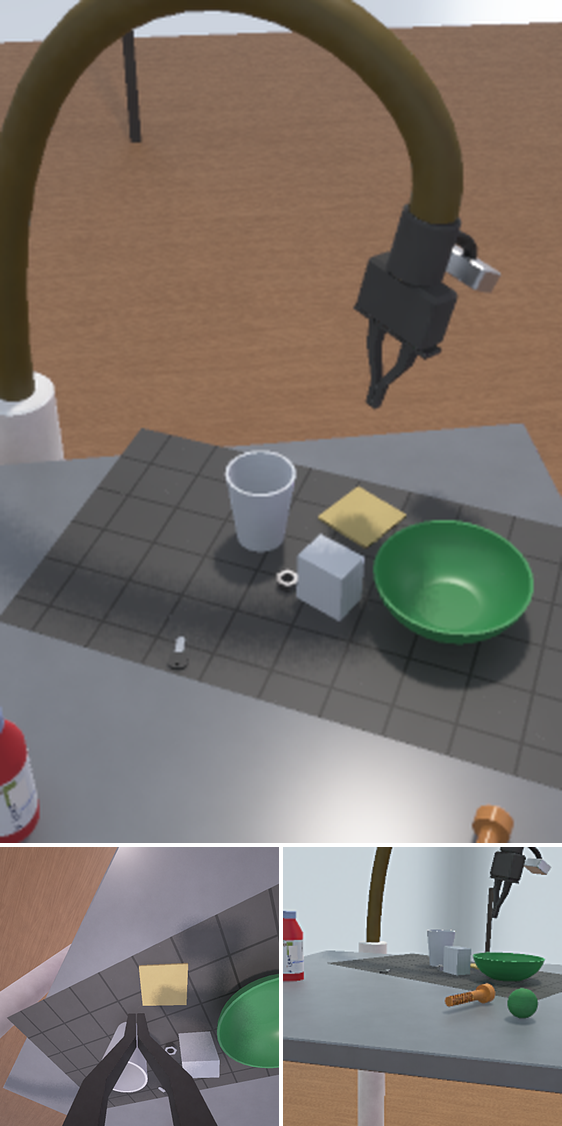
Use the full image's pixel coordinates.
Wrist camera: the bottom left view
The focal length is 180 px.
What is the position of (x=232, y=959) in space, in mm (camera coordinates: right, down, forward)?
(122, -35, 239)

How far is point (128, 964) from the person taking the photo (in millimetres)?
257

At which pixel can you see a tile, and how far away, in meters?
(164,984), 0.263 meters

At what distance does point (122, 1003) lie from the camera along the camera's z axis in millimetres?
292

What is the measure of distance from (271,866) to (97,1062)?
40.0 cm

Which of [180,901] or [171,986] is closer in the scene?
[180,901]

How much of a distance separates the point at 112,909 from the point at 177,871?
8.4 centimetres

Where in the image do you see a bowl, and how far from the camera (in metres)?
(275, 1021), 0.275 metres

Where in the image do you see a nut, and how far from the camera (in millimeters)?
(171, 1050), 327 millimeters

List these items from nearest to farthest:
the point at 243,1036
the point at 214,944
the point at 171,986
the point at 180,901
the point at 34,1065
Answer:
the point at 180,901
the point at 214,944
the point at 171,986
the point at 243,1036
the point at 34,1065

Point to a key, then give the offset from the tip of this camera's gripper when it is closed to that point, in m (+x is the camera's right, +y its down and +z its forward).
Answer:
(163, 1091), offset (0.054, 0.199, 0.241)

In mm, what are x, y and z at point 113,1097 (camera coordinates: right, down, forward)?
(-62, 261, 428)

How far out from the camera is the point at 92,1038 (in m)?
0.338

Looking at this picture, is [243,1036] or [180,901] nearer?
[180,901]

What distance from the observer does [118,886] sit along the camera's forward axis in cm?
21.1

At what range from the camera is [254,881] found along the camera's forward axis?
0.642ft

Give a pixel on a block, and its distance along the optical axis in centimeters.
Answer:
[199, 1054], 26.6 centimeters

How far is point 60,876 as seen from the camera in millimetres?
1047

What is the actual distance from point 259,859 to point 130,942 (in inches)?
6.35

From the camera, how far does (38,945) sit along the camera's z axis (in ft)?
4.168

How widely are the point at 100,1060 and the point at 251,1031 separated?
0.277 meters

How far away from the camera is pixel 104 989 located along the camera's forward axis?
28.2 centimetres
